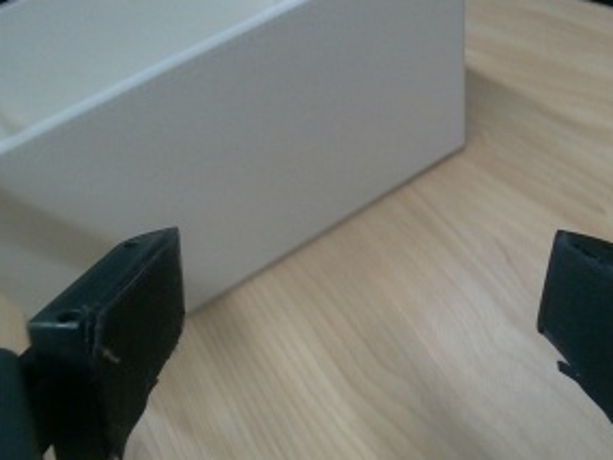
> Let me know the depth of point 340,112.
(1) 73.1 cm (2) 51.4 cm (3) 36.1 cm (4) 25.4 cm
(4) 25.4 cm
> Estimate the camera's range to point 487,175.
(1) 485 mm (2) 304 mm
(2) 304 mm
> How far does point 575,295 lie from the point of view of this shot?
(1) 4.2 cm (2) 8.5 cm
(2) 8.5 cm
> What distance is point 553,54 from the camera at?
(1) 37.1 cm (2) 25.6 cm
(1) 37.1 cm
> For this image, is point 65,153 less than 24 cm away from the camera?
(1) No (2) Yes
(2) Yes
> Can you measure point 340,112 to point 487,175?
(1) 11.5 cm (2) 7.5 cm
(1) 11.5 cm
